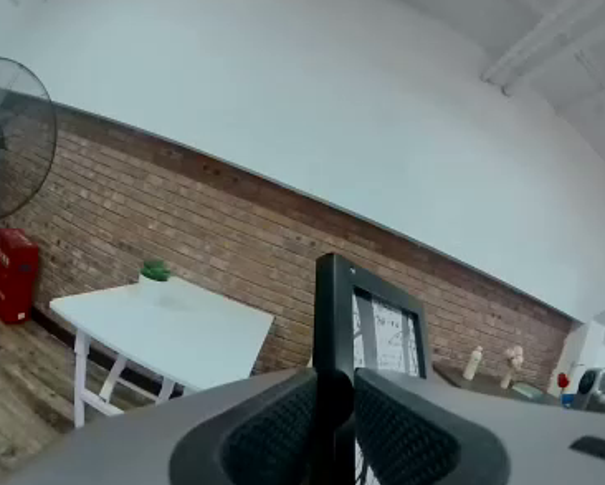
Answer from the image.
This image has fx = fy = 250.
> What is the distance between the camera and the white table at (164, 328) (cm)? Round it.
74 cm
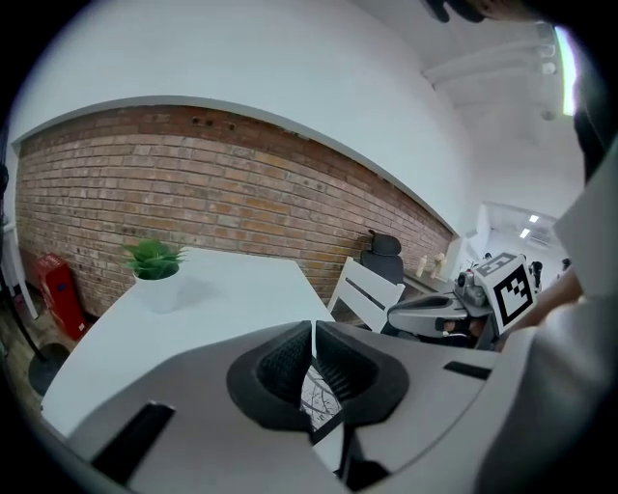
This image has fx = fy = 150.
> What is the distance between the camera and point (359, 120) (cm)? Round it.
63 cm
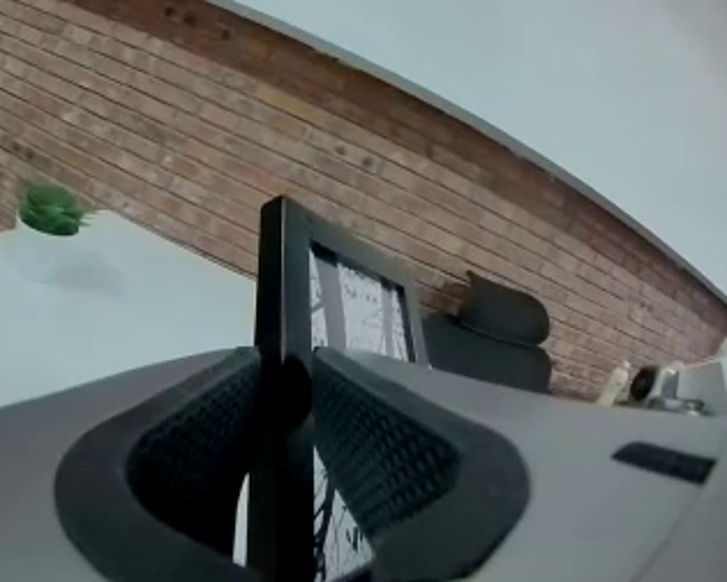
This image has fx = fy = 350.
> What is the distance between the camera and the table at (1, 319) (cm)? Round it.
33 cm
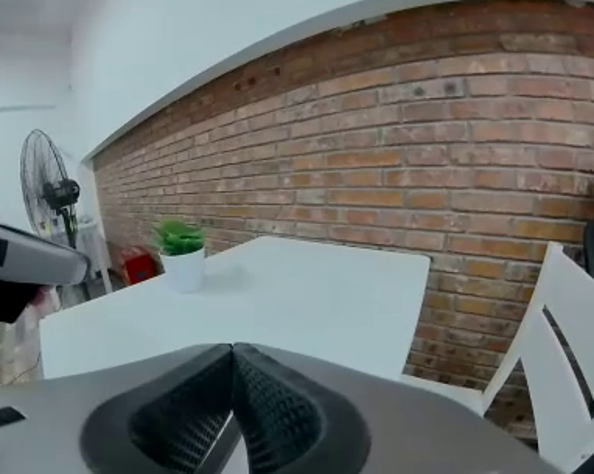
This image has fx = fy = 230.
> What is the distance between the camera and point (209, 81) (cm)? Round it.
85 cm
